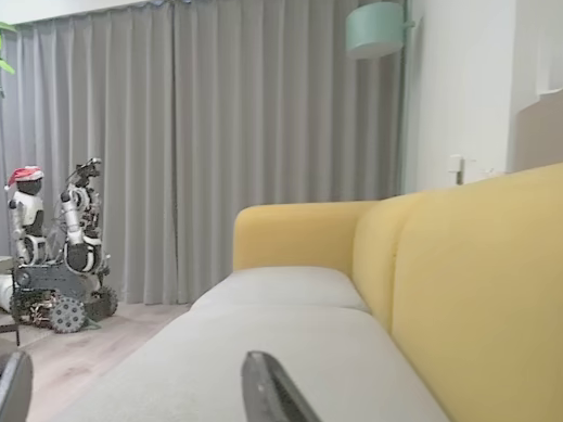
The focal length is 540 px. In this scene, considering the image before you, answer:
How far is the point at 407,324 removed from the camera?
128.3cm

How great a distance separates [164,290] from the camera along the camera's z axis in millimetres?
3757

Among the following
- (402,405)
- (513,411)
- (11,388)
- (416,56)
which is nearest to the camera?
(11,388)

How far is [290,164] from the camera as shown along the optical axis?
373.7 centimetres

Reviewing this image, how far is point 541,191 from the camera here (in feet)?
2.447

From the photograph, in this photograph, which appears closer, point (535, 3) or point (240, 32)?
point (535, 3)

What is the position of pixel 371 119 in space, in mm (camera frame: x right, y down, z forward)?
(515, -531, 3716)

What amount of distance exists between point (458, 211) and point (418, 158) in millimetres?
2113

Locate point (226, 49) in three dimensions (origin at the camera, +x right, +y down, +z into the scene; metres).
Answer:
(-0.376, -1.035, 3.782)

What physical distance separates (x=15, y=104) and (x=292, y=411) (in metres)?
4.324

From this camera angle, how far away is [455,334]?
34.95 inches

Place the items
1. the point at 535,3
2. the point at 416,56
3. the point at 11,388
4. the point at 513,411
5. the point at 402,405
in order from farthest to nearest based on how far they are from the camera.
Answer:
the point at 416,56 > the point at 535,3 > the point at 402,405 > the point at 513,411 > the point at 11,388

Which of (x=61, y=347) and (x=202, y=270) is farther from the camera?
(x=202, y=270)

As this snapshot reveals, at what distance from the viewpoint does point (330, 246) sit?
9.275ft

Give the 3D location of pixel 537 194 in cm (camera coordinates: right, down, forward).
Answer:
(29.3, -1.2, 74.6)

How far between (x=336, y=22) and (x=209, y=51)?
784 millimetres

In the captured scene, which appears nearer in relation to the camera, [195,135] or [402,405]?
[402,405]

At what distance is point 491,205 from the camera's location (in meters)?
0.885

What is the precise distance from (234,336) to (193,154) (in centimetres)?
279.8

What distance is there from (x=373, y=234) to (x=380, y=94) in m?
1.851

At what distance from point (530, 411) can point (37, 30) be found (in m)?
4.109

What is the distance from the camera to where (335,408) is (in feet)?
2.313

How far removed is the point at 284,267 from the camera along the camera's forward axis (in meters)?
2.710
